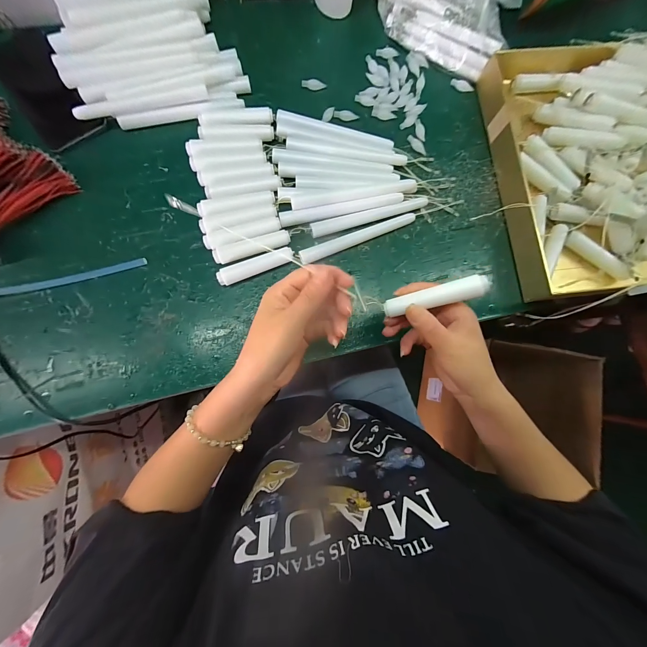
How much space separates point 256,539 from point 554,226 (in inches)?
18.56

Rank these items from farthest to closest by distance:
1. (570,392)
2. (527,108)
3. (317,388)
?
(570,392) > (317,388) > (527,108)

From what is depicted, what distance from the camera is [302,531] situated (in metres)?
0.217

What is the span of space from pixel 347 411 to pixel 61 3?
1.917 ft

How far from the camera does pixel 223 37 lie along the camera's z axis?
365 millimetres

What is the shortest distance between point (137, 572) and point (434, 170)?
0.495 m

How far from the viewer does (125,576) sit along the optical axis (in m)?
0.195

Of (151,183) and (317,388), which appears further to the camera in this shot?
(317,388)

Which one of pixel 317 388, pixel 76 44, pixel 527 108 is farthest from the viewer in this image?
pixel 317 388

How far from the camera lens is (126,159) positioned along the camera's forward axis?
34.3 centimetres

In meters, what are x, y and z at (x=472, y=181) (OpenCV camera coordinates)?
(0.195, -0.186, 0.368)

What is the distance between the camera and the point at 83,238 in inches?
12.83

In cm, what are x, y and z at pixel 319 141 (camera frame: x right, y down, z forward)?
(-0.5, -22.6, 35.0)

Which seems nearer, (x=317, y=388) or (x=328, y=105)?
(x=328, y=105)

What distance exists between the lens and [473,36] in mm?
349

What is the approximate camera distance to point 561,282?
36.0 cm

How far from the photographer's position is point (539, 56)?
36.4 cm

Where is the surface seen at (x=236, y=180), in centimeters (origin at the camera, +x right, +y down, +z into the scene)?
(-10.4, -17.1, 33.6)

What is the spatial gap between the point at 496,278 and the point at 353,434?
10.93 inches

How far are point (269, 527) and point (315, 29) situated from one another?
0.586 metres

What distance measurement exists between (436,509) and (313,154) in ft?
1.284

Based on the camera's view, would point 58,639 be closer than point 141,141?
Yes

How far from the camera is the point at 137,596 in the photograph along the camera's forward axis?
0.605ft
